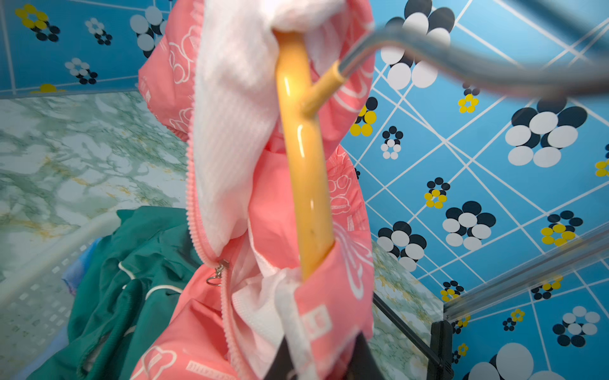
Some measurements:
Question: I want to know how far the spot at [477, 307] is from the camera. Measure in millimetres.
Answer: I'd say 604 mm.

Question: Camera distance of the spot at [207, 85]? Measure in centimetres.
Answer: Somewhere near 7.1 cm.

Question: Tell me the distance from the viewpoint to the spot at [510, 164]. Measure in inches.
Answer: Estimated at 18.8 in.

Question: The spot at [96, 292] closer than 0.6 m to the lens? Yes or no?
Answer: yes

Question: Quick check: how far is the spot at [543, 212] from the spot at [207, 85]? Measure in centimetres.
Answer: My estimate is 69.2 cm.

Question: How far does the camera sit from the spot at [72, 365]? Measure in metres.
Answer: The camera is 0.204 m from the spot at [72, 365].

